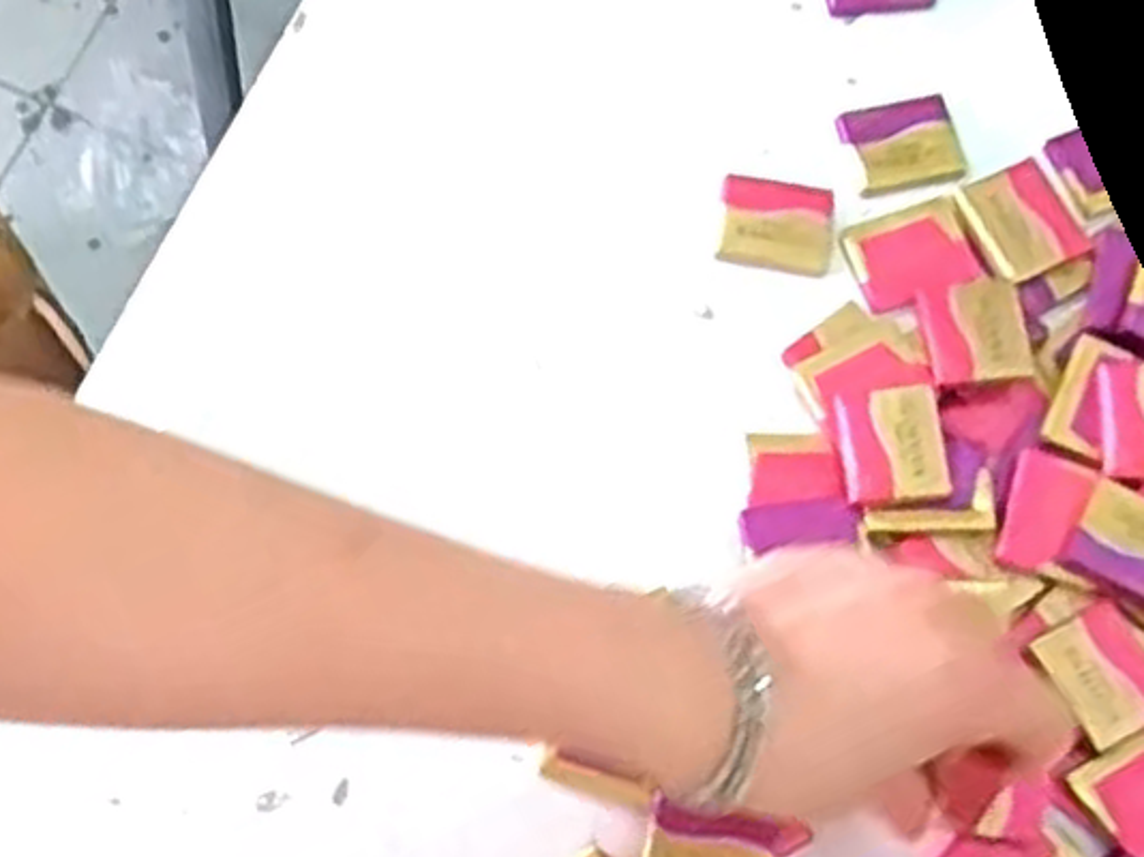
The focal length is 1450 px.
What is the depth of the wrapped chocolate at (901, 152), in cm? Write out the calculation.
Endpoints: (841, 142), (951, 119)
Physical span ≈ 4.0 cm
Span in the image = √((951 − 841)² + (142 − 119)²) = 112 px
Depth = focal length × physical span ÷ span in the image = 1450 × 4.0 ÷ 112 = 51.8 cm
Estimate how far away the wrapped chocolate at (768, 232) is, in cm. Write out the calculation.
Endpoints: (723, 217), (835, 235)
Physical span ≈ 4.0 cm
Span in the image = √((835 − 723)² + (235 − 217)²) = 113 px
Depth = focal length × physical span ÷ span in the image = 1450 × 4.0 ÷ 113 = 51.3 cm
